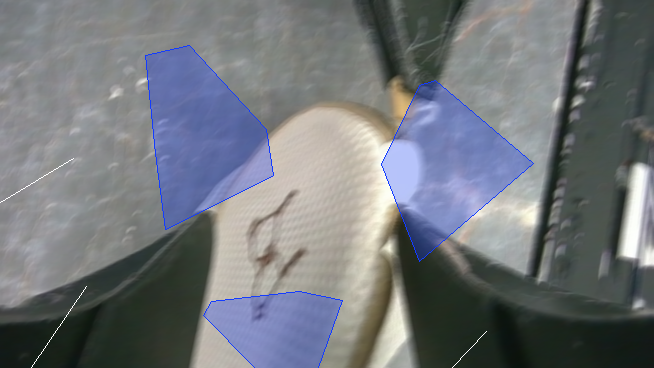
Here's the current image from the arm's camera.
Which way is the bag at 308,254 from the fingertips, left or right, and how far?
0.2 centimeters right

